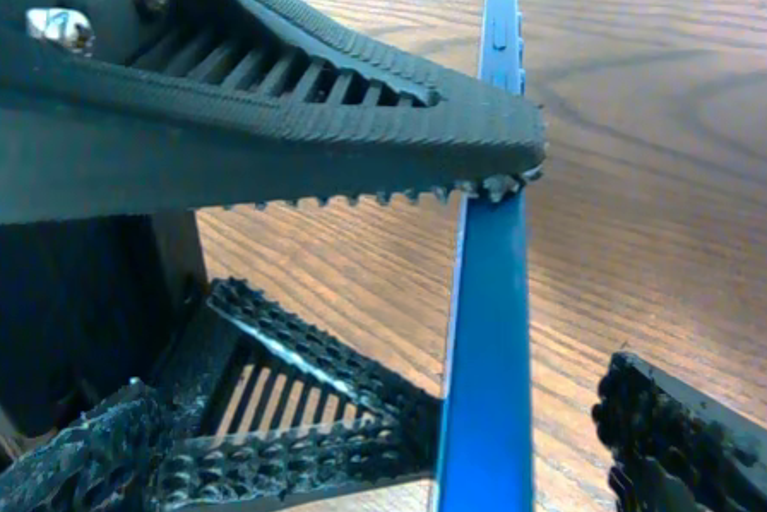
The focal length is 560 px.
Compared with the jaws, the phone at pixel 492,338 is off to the right.
